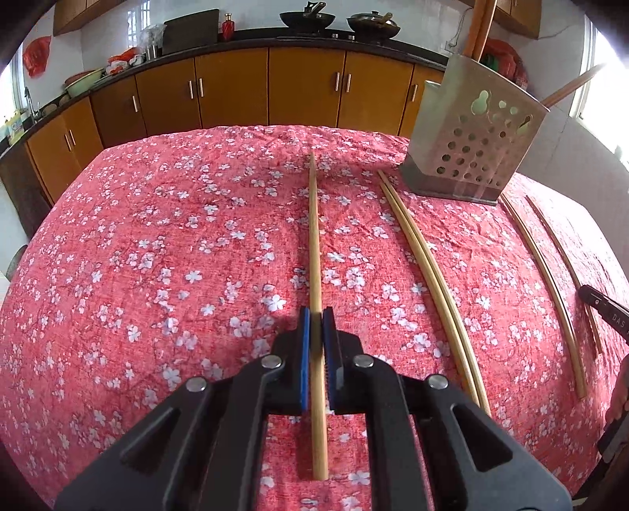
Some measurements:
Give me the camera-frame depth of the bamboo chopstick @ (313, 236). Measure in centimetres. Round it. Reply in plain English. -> The depth is 16 centimetres.
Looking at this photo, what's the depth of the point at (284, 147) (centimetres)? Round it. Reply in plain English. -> About 25 centimetres from the camera.
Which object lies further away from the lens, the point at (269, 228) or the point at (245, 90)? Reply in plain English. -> The point at (245, 90), I'd say.
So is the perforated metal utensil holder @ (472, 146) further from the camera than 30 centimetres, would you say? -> No.
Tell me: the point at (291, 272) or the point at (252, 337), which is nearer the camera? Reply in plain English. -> It looks like the point at (252, 337) is nearer.
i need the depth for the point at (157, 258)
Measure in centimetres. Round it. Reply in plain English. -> It's 15 centimetres away.
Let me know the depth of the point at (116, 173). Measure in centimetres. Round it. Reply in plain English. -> About 21 centimetres.
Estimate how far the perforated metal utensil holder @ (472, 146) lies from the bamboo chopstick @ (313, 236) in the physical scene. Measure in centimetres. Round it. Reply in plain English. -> Somewhere around 17 centimetres.
